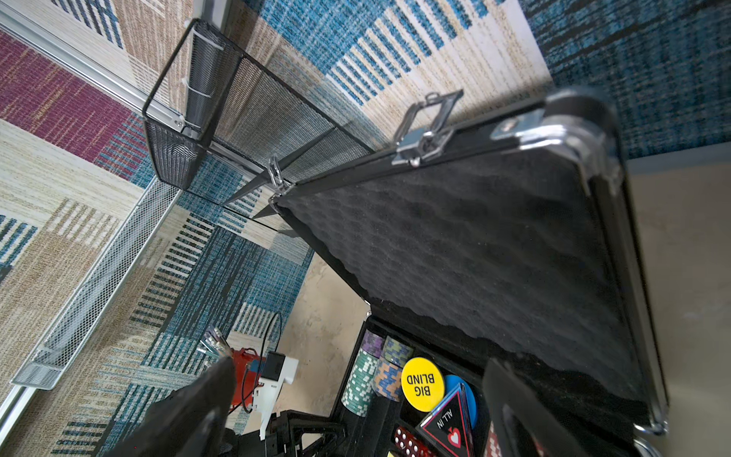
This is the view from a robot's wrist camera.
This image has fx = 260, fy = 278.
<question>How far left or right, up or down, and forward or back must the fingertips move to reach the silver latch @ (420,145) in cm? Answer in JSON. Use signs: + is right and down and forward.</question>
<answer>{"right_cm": 2.4, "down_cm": -6.8, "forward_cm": 5.0}</answer>
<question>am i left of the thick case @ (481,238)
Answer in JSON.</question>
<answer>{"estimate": true}</answer>
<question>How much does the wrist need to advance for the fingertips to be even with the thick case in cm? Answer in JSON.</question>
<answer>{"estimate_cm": 6.1}</answer>
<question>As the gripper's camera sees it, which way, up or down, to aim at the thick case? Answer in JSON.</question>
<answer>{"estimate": "up"}</answer>
